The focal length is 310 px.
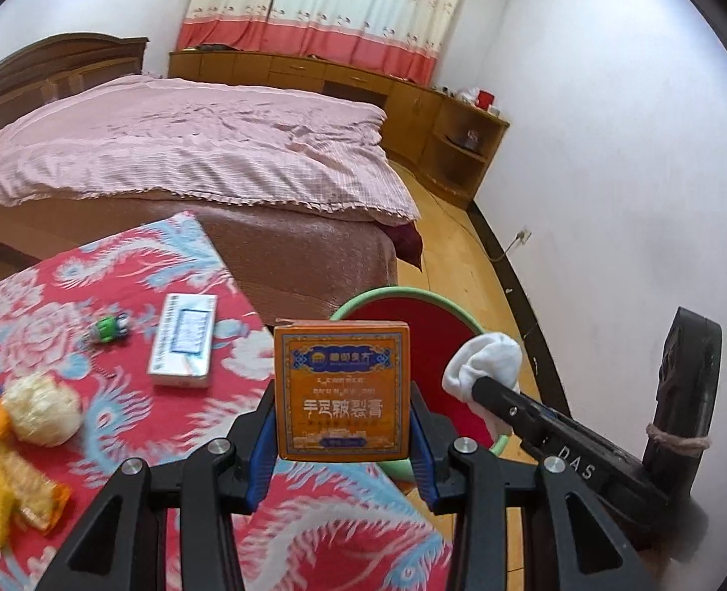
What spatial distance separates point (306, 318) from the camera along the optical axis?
0.74 metres

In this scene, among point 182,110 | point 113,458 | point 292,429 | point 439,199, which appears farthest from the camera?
point 439,199

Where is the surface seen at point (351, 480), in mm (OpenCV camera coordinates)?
(-7, 134, 194)

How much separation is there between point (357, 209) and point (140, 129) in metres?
0.93

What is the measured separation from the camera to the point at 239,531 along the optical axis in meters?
0.14

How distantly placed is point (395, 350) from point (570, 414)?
1197 millimetres

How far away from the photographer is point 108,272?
0.26 metres

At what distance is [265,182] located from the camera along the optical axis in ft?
2.03

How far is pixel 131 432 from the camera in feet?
0.53

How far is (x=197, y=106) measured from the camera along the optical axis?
1.08 m

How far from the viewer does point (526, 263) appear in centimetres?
144.0

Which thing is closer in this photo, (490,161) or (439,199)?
(490,161)

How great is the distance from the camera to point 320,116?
1197 millimetres

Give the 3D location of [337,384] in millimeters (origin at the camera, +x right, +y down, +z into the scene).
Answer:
(-8, 27, 91)

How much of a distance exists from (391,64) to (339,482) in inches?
128.44

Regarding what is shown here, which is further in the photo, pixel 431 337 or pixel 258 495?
pixel 431 337

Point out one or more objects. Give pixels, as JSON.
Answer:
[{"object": "drawn curtains", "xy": [330, 24]}, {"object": "white wall", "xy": [614, 144]}]

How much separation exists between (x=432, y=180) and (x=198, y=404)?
2439 mm
